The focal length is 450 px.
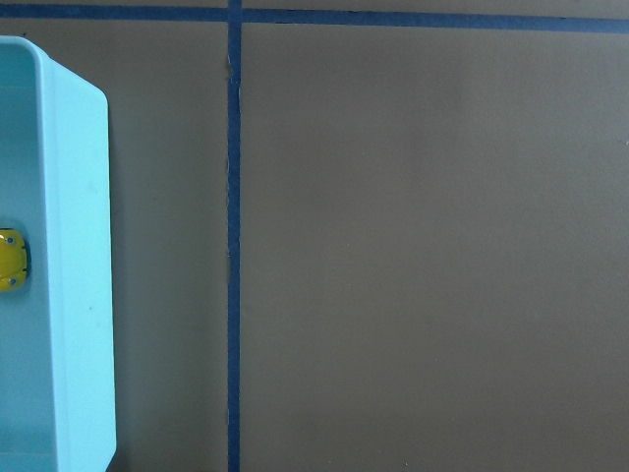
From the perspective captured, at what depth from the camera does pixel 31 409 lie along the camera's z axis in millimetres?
379

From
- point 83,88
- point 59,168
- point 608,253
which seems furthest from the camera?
point 608,253

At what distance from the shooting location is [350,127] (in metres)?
0.35

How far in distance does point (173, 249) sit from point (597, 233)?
1.127ft

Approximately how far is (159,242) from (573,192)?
13.17 inches

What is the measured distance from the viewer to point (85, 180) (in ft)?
1.03

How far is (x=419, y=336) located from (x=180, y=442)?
8.72 inches

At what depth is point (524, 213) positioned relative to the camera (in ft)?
1.20

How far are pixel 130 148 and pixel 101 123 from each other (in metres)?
0.03

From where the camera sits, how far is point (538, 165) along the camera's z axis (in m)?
0.36

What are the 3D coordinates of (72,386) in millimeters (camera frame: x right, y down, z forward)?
(-163, 102, 304)

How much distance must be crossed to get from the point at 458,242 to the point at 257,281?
0.17 metres

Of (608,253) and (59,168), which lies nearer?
(59,168)

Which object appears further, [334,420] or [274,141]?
[334,420]

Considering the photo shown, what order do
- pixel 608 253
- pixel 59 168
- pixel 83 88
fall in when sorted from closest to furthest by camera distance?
1. pixel 59 168
2. pixel 83 88
3. pixel 608 253

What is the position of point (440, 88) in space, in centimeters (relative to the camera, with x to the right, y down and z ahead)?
(9.7, -11.4, 35.2)

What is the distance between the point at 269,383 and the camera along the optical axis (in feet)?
1.25

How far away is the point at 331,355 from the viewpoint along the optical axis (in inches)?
14.91

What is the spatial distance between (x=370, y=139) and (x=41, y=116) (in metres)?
0.22

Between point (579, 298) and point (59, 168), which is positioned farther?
point (579, 298)

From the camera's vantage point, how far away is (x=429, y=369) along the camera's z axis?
0.38 meters

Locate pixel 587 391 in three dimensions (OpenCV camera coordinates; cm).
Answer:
(23.1, 13.4, 38.5)

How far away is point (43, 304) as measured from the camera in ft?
1.20
